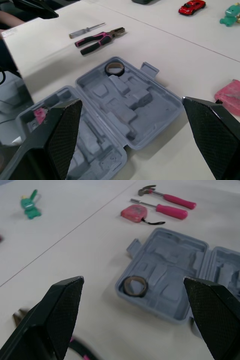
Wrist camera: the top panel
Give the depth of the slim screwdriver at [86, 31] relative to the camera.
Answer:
486 mm, roughly.
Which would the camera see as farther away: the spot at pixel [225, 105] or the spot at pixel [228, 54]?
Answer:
The spot at pixel [228, 54] sits farther back.
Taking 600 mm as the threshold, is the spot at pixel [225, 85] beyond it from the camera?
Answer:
No.
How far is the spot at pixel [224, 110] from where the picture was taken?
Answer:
Close to 72 mm.
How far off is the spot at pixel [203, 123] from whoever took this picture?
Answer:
Approximately 78 mm.
